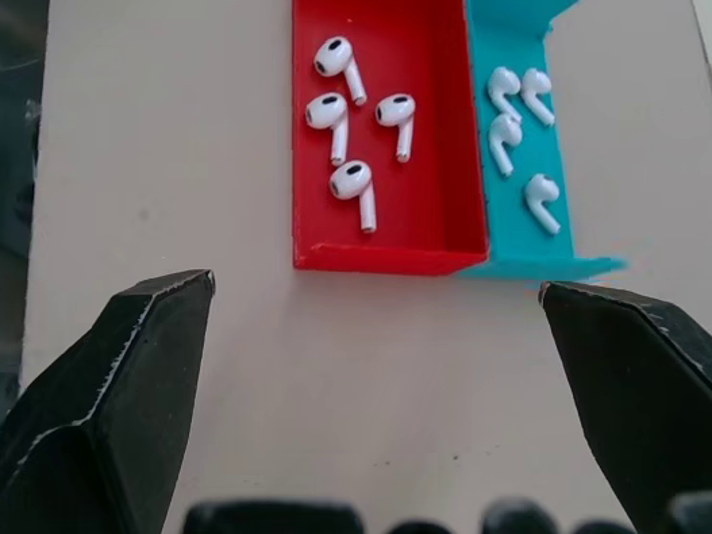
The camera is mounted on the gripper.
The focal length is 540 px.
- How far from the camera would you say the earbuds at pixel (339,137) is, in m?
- 0.229 meters.
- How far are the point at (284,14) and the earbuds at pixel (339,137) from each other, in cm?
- 6.9 centimeters.
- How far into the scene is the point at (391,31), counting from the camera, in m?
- 0.262 meters.
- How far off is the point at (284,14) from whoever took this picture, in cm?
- 24.4 centimeters.
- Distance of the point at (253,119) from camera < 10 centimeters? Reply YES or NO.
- NO.
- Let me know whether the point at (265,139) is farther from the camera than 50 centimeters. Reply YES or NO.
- NO.
